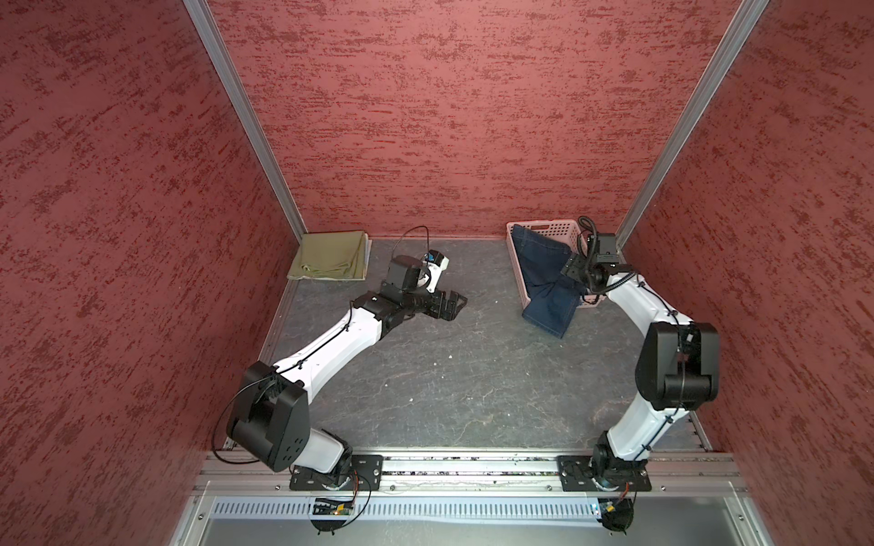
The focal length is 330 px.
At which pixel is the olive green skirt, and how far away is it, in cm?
(334, 255), 110.4 cm
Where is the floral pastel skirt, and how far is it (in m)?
(368, 243), 1.214 m
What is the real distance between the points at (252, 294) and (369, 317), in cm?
56.4
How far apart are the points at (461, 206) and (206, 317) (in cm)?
79.8
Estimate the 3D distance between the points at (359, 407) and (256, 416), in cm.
42.7
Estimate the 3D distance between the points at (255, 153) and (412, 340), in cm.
71.6
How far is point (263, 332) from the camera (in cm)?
101.6
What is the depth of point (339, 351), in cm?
50.7
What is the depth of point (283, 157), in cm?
101.5
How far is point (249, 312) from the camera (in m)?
0.937
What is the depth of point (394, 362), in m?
0.928
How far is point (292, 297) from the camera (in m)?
1.086
